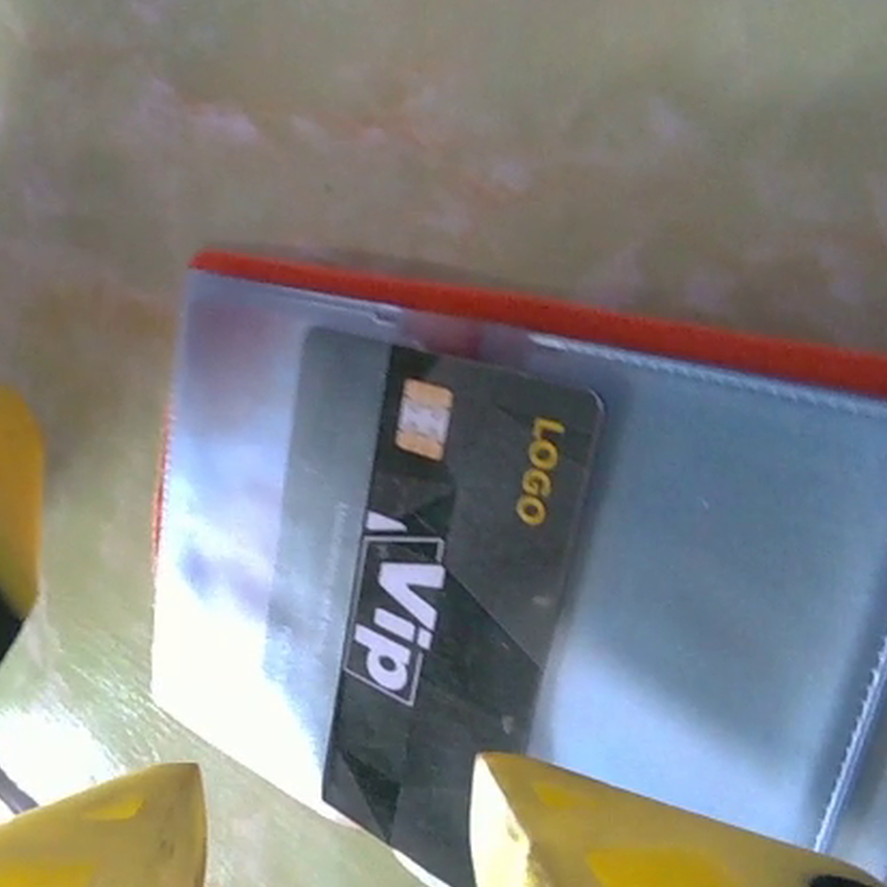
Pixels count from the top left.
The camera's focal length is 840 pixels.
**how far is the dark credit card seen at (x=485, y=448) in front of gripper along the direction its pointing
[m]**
0.047

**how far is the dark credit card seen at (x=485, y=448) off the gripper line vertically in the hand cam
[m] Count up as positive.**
0.022

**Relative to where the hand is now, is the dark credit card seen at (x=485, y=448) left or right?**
right

